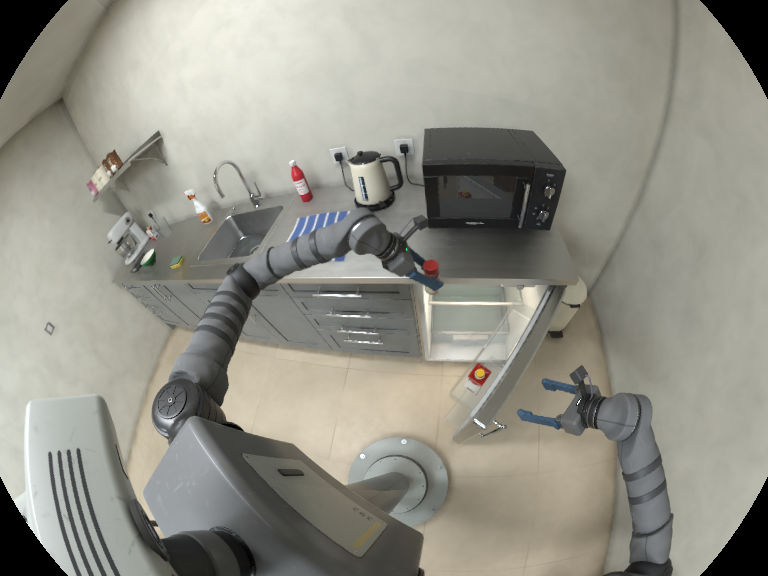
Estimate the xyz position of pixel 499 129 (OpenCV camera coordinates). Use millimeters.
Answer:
(459, -629, 818)

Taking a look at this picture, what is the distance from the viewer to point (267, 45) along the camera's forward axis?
25.81 inches

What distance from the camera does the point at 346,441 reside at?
131.3 centimetres

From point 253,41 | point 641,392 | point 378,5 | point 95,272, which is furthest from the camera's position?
point 95,272

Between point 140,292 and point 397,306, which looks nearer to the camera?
point 397,306

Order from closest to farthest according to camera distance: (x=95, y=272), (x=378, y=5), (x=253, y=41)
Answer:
(x=378, y=5) → (x=253, y=41) → (x=95, y=272)

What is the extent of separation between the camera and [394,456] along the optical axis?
111.3 cm

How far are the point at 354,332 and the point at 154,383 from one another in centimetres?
239.3

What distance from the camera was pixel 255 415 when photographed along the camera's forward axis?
1.481m

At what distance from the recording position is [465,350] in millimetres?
1454

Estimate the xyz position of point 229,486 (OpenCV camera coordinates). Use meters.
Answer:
(-0.151, 0.194, 0.166)

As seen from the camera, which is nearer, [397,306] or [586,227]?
[397,306]

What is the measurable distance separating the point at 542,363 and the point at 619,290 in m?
0.702

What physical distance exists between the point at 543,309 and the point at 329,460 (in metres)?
1.362

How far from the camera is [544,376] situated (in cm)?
130.6

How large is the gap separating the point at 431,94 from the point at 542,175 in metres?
0.551

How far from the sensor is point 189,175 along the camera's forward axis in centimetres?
123.7

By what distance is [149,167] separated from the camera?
3.811ft

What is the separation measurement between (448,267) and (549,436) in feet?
3.962

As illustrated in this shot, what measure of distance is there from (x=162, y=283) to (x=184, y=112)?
106.9cm

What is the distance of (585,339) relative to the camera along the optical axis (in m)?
1.362

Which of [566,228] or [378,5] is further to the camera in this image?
[566,228]

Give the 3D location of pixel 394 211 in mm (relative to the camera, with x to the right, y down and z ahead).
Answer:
(43, -311, 1016)
